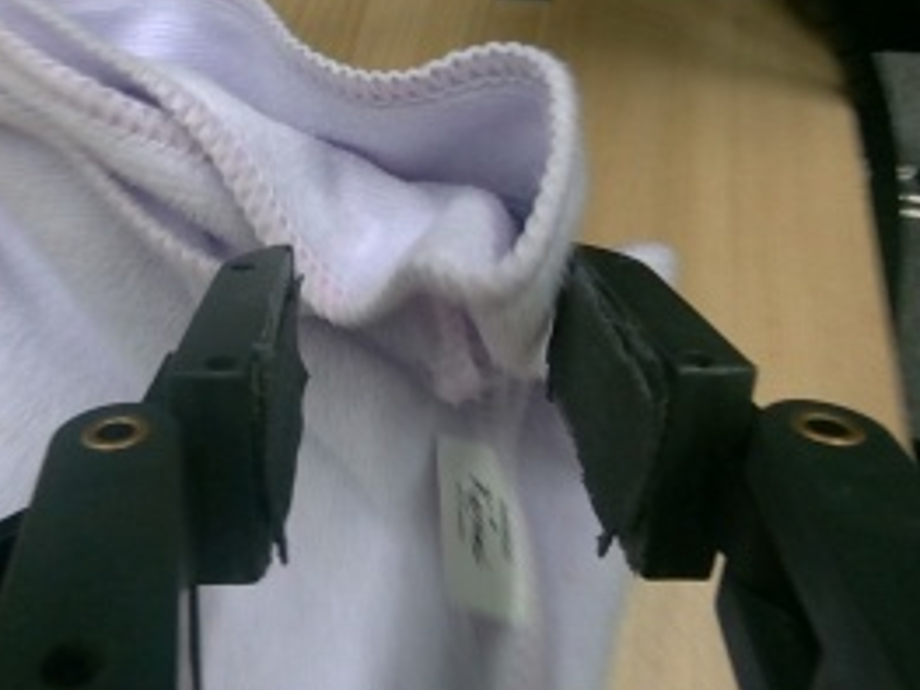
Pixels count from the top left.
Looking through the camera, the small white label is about seven inches away.
